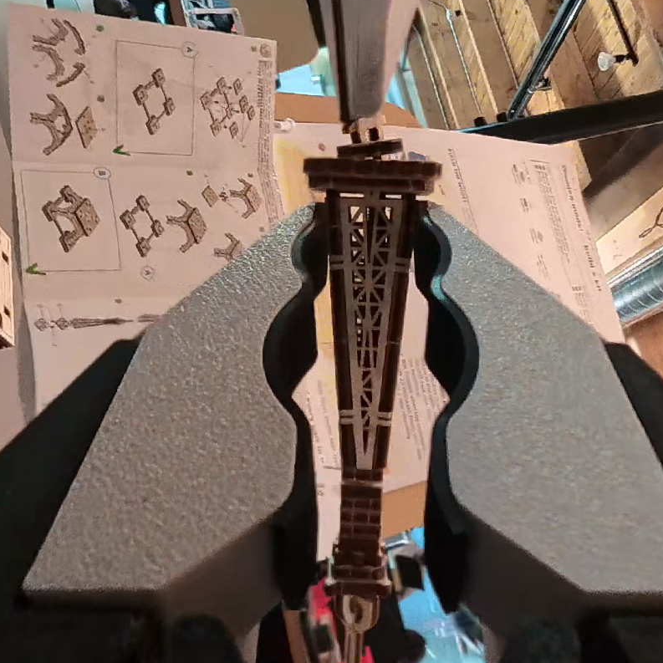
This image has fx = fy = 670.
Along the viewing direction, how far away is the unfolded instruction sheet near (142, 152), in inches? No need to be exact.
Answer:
17
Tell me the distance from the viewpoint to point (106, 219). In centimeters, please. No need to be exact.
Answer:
40
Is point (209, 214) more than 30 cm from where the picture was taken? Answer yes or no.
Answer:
Yes
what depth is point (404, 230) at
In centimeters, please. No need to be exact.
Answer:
13
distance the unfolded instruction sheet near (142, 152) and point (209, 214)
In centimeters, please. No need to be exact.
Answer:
6
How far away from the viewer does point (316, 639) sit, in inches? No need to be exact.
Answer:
63
